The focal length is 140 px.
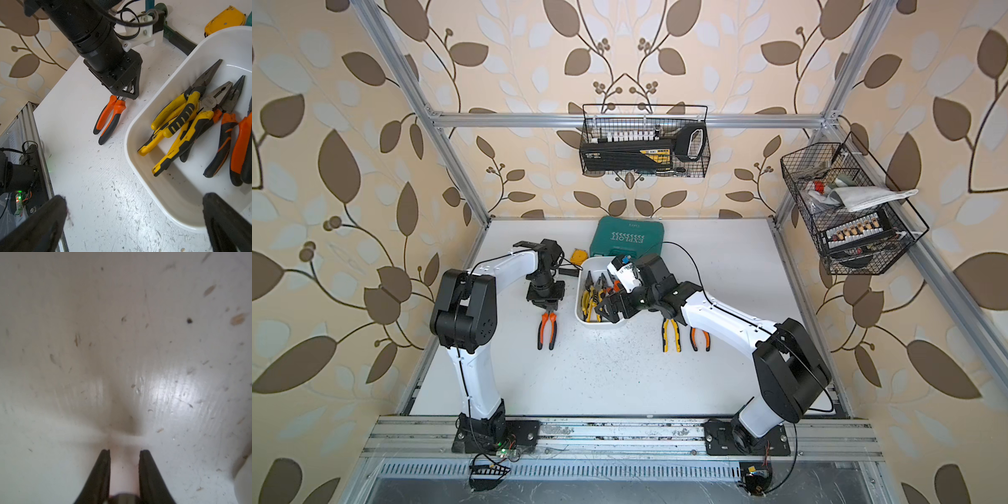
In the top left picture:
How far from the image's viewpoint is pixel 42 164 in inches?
16.20

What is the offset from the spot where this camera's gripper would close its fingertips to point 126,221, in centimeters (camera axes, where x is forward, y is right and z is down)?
(15.1, -0.4, 10.4)

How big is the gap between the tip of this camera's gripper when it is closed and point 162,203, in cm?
9.8

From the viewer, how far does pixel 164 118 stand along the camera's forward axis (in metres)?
0.24

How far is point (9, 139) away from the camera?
0.57 metres

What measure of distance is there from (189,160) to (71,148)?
283mm

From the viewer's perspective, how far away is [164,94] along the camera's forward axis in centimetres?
22.9

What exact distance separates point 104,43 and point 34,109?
20.26 inches

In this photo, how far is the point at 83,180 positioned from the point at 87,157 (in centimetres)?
4.6

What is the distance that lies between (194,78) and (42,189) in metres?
0.42

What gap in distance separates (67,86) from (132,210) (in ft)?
1.32

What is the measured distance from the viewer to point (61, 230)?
0.10 m

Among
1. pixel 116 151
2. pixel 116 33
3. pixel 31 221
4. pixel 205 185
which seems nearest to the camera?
pixel 31 221

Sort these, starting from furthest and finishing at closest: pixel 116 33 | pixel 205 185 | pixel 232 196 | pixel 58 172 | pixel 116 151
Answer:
pixel 58 172 > pixel 116 151 > pixel 116 33 > pixel 205 185 > pixel 232 196

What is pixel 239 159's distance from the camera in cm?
17.0

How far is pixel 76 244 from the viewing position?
28.1 centimetres

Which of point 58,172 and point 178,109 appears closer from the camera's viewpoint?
point 178,109

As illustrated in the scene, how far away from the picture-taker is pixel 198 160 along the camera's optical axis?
0.722 feet

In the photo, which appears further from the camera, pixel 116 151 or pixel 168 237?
pixel 116 151

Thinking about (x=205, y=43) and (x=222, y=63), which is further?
(x=222, y=63)

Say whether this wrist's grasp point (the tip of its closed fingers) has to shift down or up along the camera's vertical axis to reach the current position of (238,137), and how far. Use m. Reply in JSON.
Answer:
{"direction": "up", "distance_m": 0.034}

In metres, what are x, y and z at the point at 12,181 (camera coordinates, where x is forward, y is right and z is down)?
(0.346, -0.266, 0.121)

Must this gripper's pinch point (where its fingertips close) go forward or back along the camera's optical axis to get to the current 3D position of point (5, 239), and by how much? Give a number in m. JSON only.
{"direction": "back", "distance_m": 0.029}

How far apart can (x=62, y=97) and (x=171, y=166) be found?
1.304 ft

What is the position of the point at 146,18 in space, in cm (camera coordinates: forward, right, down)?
(22.7, 3.5, -16.4)

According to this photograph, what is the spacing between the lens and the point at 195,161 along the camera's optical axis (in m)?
0.22

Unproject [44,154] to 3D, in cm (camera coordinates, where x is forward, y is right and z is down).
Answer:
(42.4, -23.8, 7.6)
